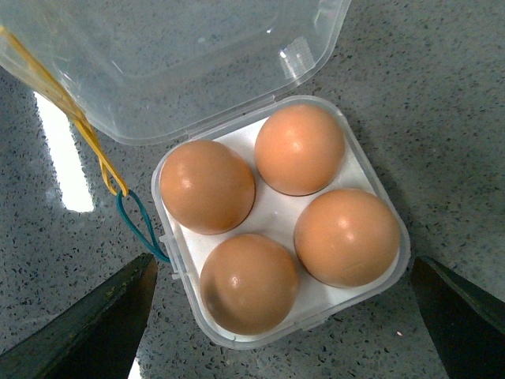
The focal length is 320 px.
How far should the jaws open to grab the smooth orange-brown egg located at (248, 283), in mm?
approximately 40 mm
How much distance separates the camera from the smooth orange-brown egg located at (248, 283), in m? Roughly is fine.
approximately 0.12 m
